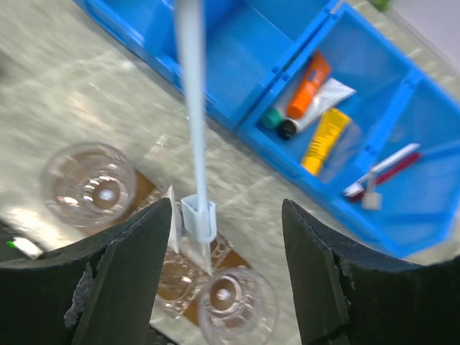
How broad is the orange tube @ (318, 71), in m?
0.03
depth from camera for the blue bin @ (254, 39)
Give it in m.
0.49
